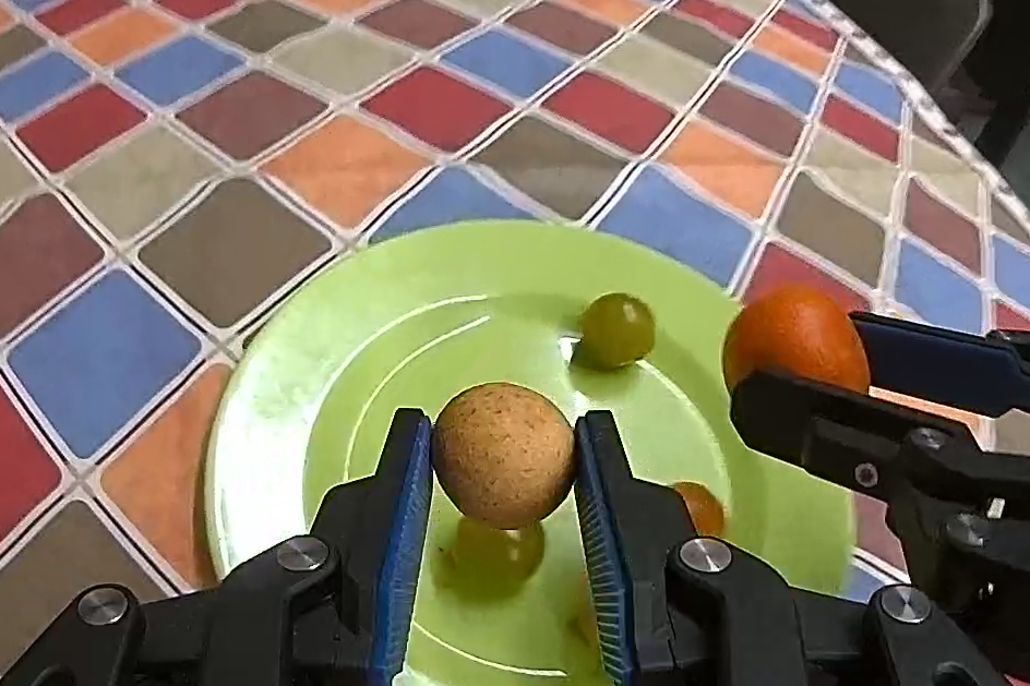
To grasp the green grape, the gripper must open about 3cm.
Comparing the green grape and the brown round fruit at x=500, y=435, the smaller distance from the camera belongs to the brown round fruit.
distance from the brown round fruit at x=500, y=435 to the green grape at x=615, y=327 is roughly 14cm
